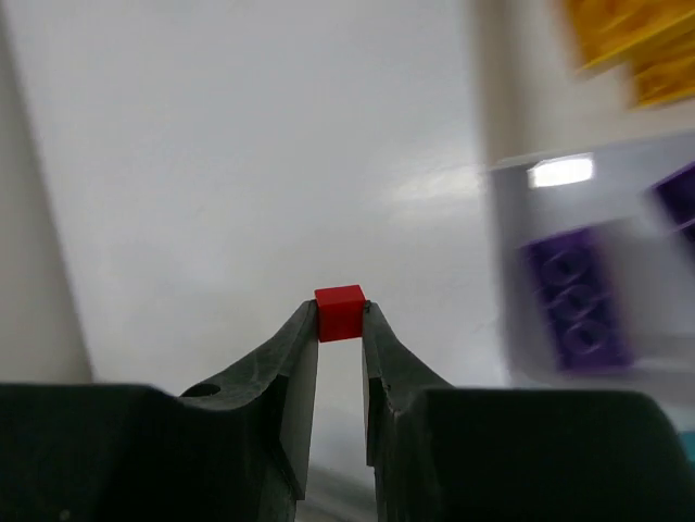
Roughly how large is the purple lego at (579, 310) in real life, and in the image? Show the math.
True size ≈ 6.2 cm
Opposite edges: (557, 235), (597, 371)
Apparent size = sqrt((597 - 557)^2 + (371 - 235)^2) = 142 px
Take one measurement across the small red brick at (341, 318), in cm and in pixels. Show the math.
True size ≈ 1.7 cm
Opposite edges: (339, 287), (343, 338)
Apparent size = sqrt((343 - 339)^2 + (338 - 287)^2) = 51 px
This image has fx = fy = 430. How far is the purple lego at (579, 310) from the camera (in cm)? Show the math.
Distance = focal length * true size / apparent size = 430 * 6.2 / 142 = 18.8 cm
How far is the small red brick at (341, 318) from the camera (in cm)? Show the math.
Distance = focal length * true size / apparent size = 430 * 1.7 / 51 = 14.3 cm
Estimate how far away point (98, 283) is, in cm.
64.9
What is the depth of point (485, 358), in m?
0.25
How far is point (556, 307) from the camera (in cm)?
19.1
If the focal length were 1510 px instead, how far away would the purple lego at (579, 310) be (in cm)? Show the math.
Distance = focal length * true size / apparent size = 1510 * 6.2 / 142 = 65.9 cm
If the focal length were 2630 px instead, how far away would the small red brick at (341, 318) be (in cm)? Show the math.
Distance = focal length * true size / apparent size = 2630 * 1.7 / 51 = 87.7 cm
